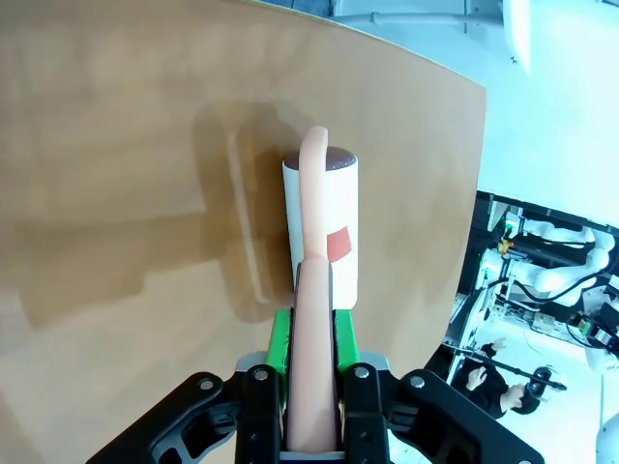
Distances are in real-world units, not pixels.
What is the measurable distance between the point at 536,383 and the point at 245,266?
1.88 m

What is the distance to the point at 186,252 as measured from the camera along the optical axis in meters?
0.16

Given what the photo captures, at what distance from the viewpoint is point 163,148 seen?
0.14 meters

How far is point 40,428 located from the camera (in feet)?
0.36

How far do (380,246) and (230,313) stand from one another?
184 millimetres

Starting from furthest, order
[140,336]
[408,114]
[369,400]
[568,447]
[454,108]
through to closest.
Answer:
[568,447] > [454,108] > [408,114] > [140,336] > [369,400]

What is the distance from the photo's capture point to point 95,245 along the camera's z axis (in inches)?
4.89

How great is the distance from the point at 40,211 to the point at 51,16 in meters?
0.07

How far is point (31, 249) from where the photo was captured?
102 millimetres

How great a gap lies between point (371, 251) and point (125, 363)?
0.24 meters

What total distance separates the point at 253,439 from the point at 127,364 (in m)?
0.10

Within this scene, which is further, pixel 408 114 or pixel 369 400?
pixel 408 114

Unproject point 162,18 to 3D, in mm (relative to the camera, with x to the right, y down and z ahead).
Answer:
(-61, -91, 117)

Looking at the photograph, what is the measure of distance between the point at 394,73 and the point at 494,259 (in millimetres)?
1593

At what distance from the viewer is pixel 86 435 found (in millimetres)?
129

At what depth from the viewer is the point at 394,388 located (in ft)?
0.33

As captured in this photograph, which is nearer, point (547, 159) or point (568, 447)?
point (547, 159)

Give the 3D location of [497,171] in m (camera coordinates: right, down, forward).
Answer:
(0.697, -0.242, 1.154)

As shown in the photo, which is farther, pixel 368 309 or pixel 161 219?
pixel 368 309

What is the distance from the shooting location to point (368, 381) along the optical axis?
0.10 metres

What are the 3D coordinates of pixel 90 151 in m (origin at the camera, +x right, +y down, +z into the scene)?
(-0.083, -0.033, 0.113)

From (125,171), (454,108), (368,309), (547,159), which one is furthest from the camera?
(547,159)

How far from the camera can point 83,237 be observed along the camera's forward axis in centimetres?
11.9
